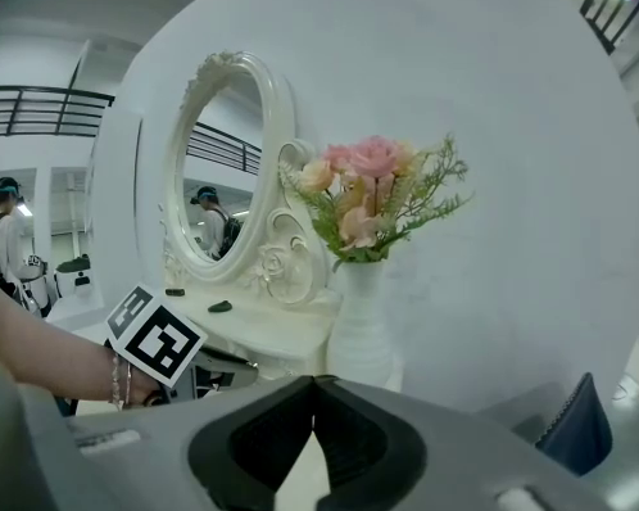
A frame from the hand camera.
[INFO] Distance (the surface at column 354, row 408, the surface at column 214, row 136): 29.0 in
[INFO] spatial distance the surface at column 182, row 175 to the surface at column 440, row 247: 32.4 in
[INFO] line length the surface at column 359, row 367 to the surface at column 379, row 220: 7.2 in
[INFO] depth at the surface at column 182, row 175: 24.1 in
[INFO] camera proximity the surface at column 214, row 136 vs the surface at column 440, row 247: The surface at column 440, row 247
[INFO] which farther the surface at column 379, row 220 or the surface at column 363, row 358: The surface at column 363, row 358
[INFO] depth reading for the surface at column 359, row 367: 8.8 in
